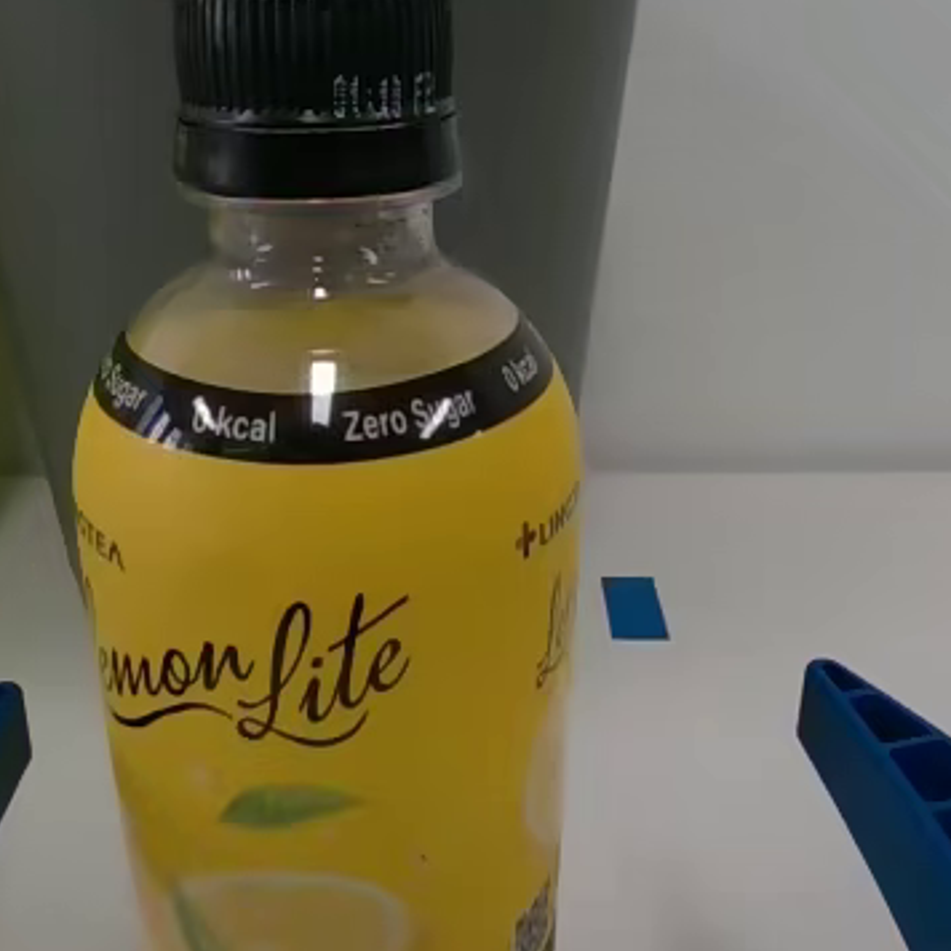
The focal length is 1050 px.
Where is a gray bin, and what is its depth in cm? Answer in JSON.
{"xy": [46, 25], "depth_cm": 21.3}
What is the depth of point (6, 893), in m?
0.254
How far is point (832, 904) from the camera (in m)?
0.249
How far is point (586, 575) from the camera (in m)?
0.382
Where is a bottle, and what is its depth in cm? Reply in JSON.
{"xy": [327, 535], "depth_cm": 10.2}
